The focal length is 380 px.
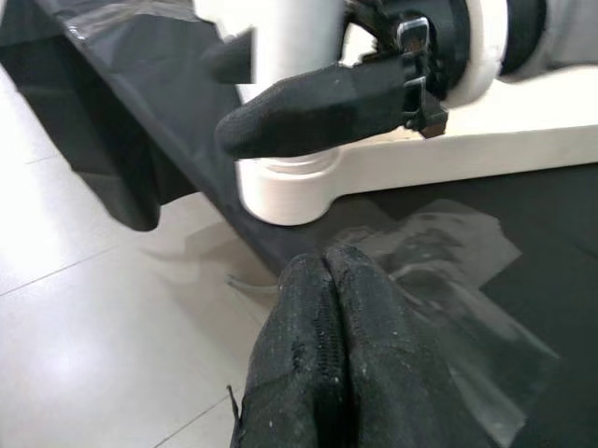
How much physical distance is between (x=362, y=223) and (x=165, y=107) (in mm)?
192

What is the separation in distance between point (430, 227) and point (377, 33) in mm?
126

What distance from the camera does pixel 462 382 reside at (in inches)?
6.63

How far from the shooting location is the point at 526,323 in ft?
0.629

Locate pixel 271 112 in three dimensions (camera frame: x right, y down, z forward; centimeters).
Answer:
(-1.2, -3.9, 13.1)

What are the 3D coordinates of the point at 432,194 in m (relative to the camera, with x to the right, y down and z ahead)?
(0.084, -0.020, 0.254)

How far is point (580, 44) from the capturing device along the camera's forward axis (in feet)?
0.488

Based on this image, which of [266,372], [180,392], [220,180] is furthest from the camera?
[180,392]

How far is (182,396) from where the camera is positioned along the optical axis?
0.801 meters

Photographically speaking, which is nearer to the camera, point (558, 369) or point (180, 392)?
point (558, 369)

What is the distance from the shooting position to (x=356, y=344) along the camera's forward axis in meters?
0.062

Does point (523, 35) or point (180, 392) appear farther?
point (180, 392)

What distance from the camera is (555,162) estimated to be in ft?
0.890

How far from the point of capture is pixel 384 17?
0.458 ft

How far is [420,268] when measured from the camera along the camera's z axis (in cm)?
21.1

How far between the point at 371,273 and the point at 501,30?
11.0 centimetres

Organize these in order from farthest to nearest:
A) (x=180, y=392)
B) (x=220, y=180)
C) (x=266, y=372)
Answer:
(x=180, y=392), (x=220, y=180), (x=266, y=372)

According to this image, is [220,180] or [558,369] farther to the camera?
[220,180]

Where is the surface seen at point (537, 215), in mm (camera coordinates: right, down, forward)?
(153, -6, 249)

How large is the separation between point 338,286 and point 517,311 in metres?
0.161

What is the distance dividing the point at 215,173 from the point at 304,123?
13.6 centimetres

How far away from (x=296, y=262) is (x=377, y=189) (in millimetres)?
165

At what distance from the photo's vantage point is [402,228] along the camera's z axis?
0.231m
